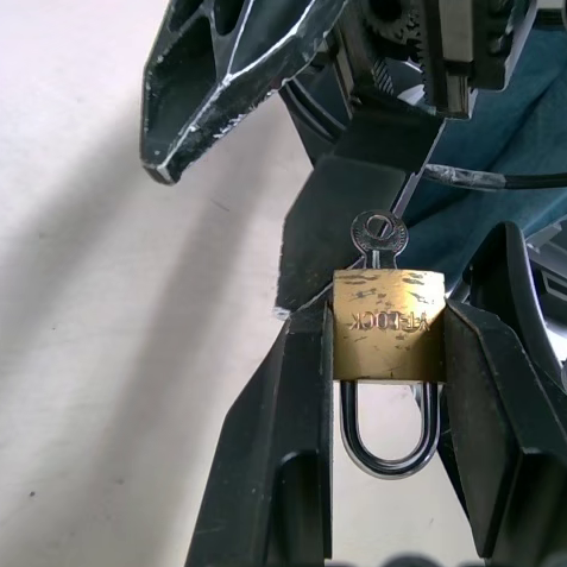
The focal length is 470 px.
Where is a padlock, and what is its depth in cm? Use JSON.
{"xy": [386, 308], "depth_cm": 9.5}
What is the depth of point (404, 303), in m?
0.095
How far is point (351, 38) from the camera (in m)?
0.127
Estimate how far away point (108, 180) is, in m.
0.222
